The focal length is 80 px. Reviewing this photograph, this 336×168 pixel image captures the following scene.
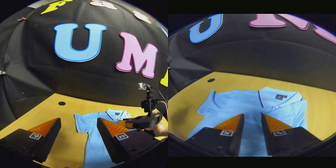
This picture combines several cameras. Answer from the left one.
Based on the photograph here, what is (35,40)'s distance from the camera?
1.240 feet

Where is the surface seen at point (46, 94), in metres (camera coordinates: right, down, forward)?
(-0.332, 0.102, 0.599)

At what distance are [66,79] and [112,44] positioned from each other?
404 mm

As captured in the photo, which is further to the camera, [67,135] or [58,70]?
[58,70]

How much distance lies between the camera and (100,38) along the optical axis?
0.356 meters

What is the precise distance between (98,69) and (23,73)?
0.575 m

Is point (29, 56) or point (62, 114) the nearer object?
point (62, 114)

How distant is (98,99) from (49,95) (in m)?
0.427

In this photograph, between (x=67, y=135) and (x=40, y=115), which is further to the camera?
(x=40, y=115)

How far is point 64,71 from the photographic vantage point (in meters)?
0.478

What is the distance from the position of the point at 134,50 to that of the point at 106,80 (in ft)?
0.986

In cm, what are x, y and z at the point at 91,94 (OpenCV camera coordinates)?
(5.5, 8.7, 54.3)

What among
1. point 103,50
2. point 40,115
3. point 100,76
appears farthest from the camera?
point 100,76

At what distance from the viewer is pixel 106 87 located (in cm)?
48.9

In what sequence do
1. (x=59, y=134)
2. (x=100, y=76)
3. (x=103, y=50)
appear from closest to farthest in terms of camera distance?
(x=59, y=134) < (x=103, y=50) < (x=100, y=76)

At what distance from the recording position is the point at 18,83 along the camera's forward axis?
1.446 ft

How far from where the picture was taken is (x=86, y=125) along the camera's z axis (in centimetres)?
33.7

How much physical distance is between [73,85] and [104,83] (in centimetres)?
21.9

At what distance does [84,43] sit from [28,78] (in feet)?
1.716

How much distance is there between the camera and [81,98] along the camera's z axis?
58.2 centimetres

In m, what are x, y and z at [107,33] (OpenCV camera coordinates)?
(0.147, -0.348, 0.338)

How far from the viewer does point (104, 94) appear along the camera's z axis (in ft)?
1.713

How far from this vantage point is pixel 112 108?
0.510 meters
